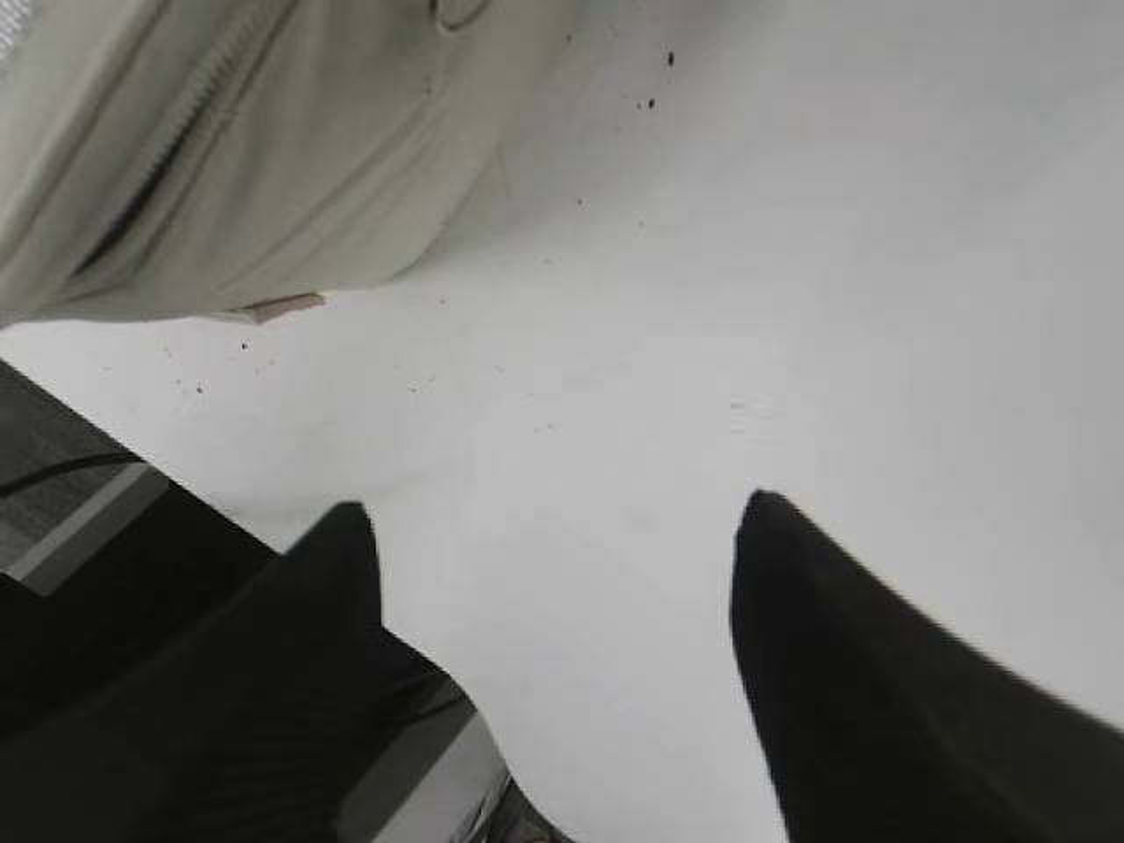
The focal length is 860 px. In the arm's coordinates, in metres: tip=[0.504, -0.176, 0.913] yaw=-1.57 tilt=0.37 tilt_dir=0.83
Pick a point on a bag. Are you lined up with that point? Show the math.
Bag: at (230, 158)
Spot straight below the gripper: (671, 403)
Gap right in the image ~ -0.060 m
Gap up in the image ~ 0.059 m
Image right, in the arm's axes = (cos(yaw), sin(yaw)) = (cos(-1.57), sin(-1.57)) = (0.001, -1.000)
Image up, in the arm's axes = (-sin(yaw), cos(yaw)) = (1.000, 0.001)
Move = gap right * image right + gap up * image up = -0.060 * (0.001, -1.000) + 0.059 * (1.000, 0.001) = (0.059, 0.060) m
Goal = tip + move = (0.504, -0.176) + (0.059, 0.060) = (0.563, -0.116) m
Distance to move = sqrt(0.059**2 + 0.060**2) = 0.084 m
Lined up (within 0.02 m)? 0.084 >= 0.02, so no
